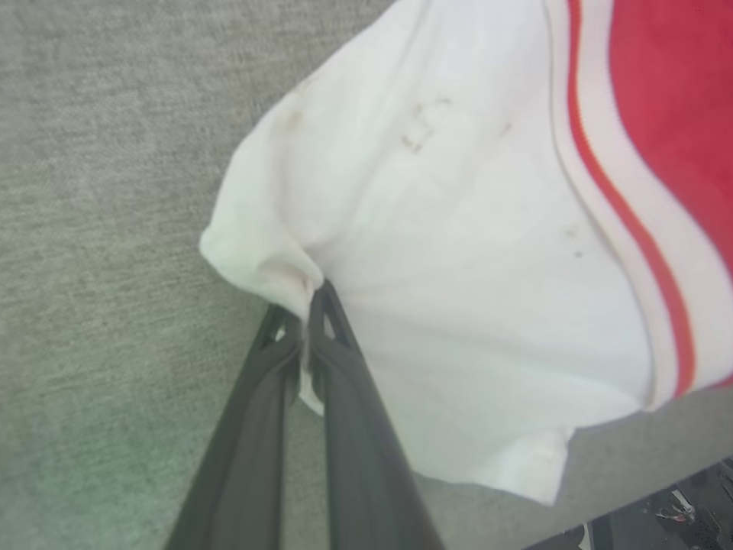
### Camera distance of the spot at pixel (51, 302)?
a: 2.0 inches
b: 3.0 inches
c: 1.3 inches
b: 3.0 inches

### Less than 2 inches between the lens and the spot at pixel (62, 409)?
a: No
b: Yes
a: No

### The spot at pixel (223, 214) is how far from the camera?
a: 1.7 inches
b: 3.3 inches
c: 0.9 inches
b: 3.3 inches

